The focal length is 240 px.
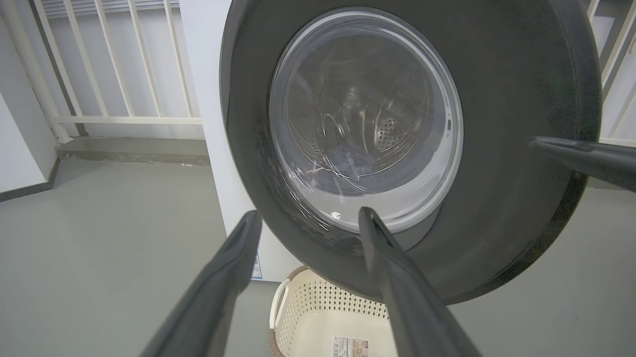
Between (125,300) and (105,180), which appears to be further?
(105,180)

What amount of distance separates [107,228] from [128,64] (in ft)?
2.674

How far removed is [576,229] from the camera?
2.754 ft

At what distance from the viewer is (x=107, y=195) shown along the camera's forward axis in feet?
3.491

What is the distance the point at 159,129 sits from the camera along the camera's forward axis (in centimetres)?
133.5

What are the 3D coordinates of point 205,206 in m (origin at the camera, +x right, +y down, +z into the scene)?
(-0.459, 0.131, 0.975)

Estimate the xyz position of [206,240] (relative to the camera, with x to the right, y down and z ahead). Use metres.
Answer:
(-0.371, 0.221, 0.794)

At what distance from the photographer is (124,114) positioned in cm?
127.8

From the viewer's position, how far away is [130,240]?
792 millimetres

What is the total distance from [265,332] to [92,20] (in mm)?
1492

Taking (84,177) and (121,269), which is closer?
(121,269)

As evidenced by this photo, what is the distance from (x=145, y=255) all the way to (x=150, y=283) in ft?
0.433

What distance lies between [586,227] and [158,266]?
1489mm

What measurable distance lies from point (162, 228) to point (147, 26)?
3.014 feet

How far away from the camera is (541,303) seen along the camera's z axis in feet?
1.894

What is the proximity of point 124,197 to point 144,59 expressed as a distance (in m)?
0.656

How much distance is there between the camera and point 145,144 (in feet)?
4.359

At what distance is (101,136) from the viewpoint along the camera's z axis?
1.386 m

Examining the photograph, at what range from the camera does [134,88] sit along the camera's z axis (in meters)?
1.199

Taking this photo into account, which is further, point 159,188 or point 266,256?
point 159,188

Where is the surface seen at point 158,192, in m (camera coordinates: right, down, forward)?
(-0.730, 0.080, 1.082)
